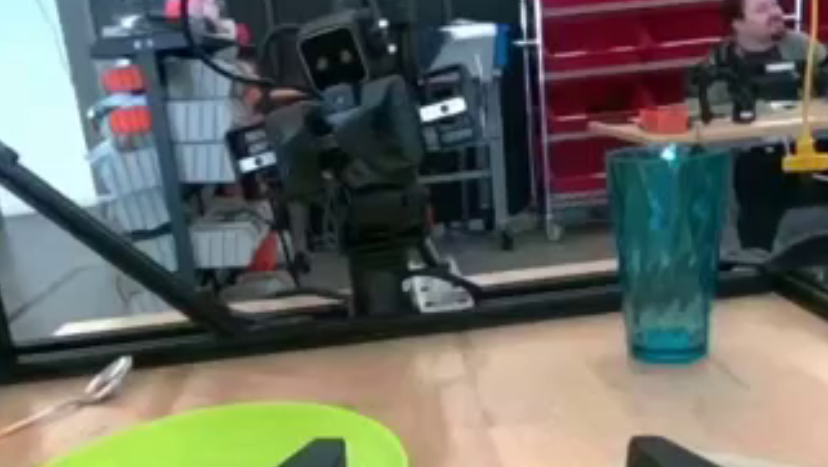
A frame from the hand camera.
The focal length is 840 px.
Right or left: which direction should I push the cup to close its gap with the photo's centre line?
Left.
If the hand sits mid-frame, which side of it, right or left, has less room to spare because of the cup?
Right.
